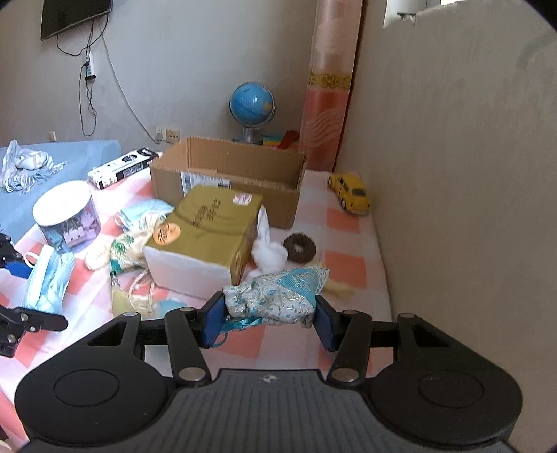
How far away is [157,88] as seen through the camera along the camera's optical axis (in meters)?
1.151

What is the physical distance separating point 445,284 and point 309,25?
1.243 meters

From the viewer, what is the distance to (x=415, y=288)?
9.47 inches

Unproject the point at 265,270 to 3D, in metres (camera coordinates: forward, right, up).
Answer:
(0.275, -0.007, -0.034)

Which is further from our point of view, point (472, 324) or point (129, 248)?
point (129, 248)

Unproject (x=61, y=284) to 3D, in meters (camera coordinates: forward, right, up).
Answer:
(0.178, -0.193, -0.041)

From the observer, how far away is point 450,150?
0.659 feet

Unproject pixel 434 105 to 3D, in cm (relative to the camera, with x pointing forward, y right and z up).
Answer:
(23.1, 19.0, 15.6)

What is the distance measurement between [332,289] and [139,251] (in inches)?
8.97

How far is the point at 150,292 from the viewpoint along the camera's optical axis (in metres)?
0.259

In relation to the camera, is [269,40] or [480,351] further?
[269,40]

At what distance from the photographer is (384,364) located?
0.219 metres

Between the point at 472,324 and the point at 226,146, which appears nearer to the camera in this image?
the point at 472,324

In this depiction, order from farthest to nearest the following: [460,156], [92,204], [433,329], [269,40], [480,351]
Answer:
[269,40], [92,204], [460,156], [480,351], [433,329]

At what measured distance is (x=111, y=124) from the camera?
1299 mm

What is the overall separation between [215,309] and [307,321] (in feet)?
0.149

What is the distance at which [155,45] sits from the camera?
38.93 inches

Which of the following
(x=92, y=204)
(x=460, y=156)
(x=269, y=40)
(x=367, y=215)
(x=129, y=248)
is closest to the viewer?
(x=460, y=156)

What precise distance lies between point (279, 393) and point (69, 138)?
6.921 feet

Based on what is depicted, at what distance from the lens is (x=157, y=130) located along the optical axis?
4.318ft

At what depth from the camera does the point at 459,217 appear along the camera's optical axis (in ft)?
0.600

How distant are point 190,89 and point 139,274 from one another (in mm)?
1234

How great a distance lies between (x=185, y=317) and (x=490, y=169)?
222 mm
